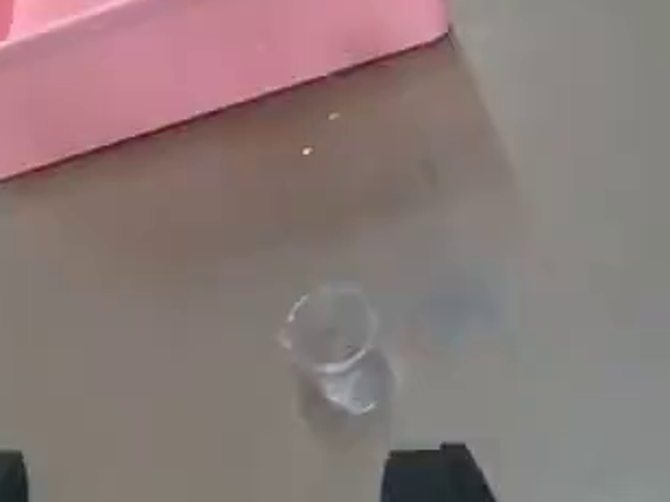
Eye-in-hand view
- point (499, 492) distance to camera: 13 inches.
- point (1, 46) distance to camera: 17 inches.
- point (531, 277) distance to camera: 15 inches.
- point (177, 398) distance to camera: 16 inches.
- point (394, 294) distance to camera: 16 inches.
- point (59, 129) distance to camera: 19 inches.
